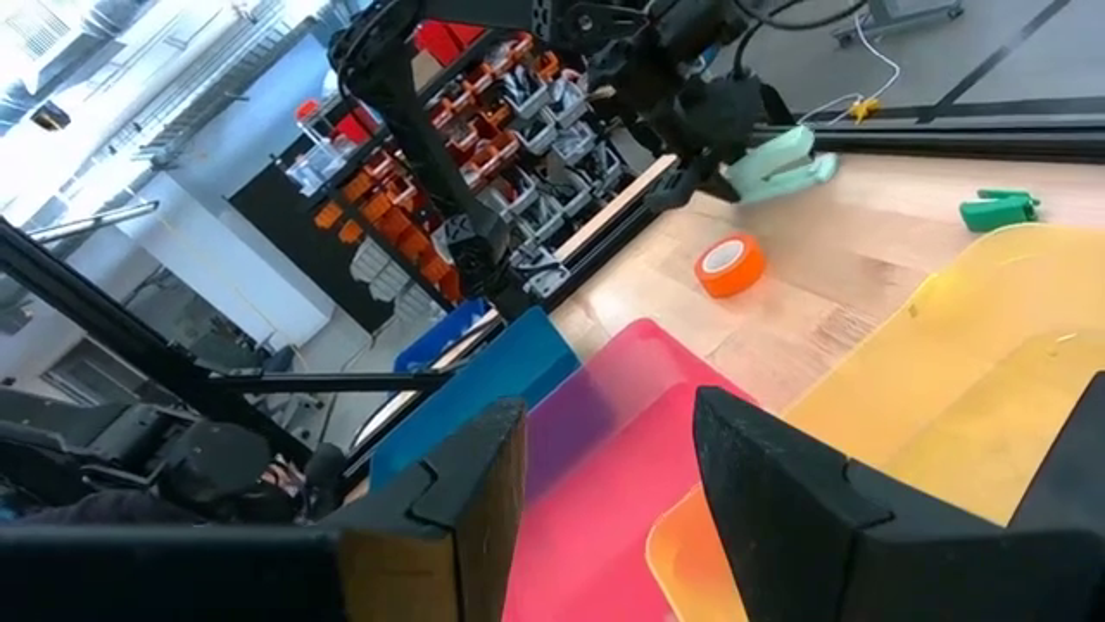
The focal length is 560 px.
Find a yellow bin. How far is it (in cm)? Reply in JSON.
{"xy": [945, 403], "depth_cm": 30.2}
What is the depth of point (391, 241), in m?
2.79
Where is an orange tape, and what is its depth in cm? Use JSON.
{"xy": [731, 265], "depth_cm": 50.6}
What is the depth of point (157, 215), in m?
4.38
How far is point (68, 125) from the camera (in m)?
3.62
